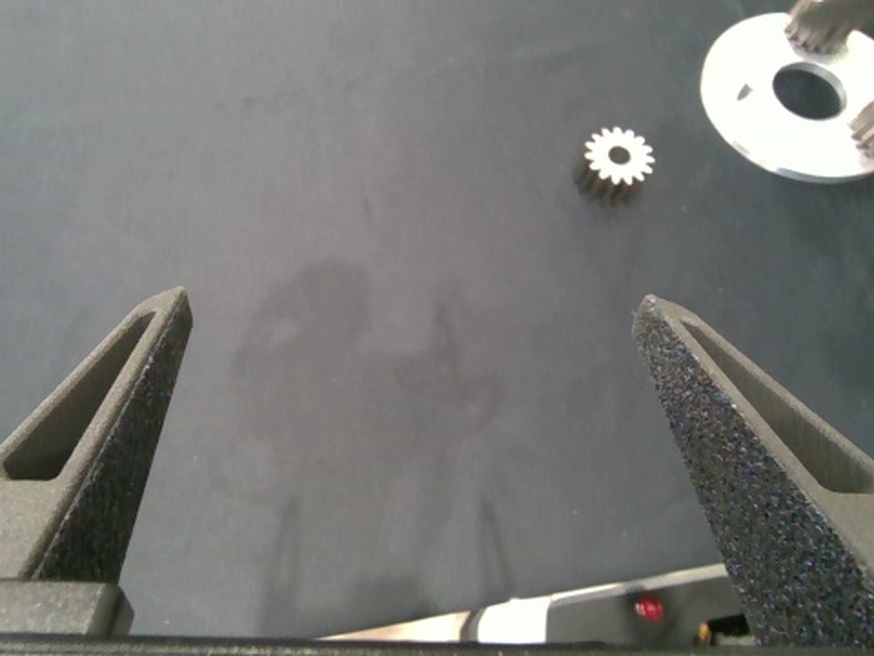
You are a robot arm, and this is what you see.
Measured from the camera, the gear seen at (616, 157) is 14.6 in away.
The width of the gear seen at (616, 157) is 1.5 in.
